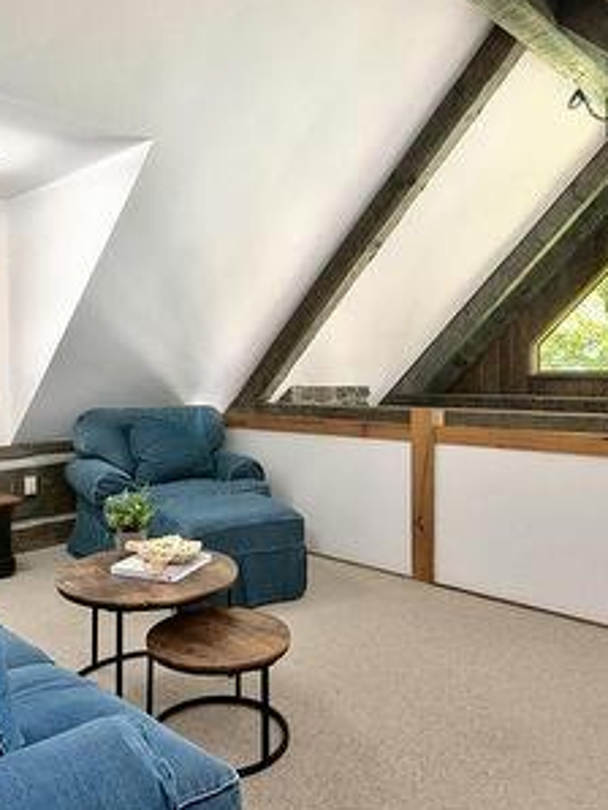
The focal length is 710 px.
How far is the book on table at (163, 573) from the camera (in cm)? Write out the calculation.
Edge pixels: (111, 565), (211, 561)
Real size ≈ 35.3 cm
Size in pixels = sqrt((211 - 111)^2 + (565 - 561)^2) = 100 px
Depth = focal length * real size / size in pixels = 710 * 35.3 / 100 = 250.6 cm
